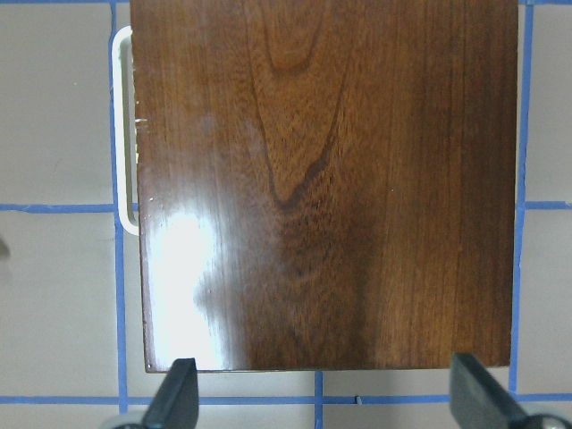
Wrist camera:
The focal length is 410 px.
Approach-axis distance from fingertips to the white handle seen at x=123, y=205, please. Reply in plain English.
The gripper's remaining advance to be level with the white handle seen at x=123, y=205 is 21.8 centimeters.
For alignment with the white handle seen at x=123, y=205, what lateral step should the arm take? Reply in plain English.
The left-right offset of the white handle seen at x=123, y=205 with respect to the end effector is 16.2 centimeters to the left.
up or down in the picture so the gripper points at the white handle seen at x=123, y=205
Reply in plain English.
In the wrist camera image, pointing straight at the white handle seen at x=123, y=205 requires the gripper to move up.
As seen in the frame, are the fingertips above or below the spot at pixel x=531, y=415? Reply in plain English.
In the frame, the fingertips are above the spot at pixel x=531, y=415.
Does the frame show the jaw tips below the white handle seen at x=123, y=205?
Yes.
